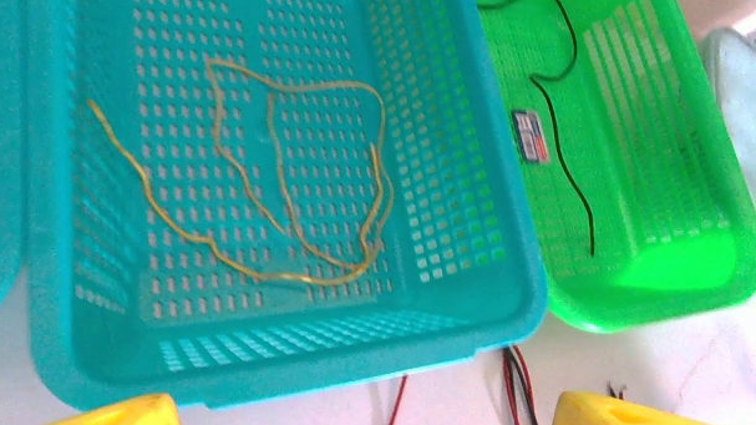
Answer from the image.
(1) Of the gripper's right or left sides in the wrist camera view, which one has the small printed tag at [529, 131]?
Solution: right
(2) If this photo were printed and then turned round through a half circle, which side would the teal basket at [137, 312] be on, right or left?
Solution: right
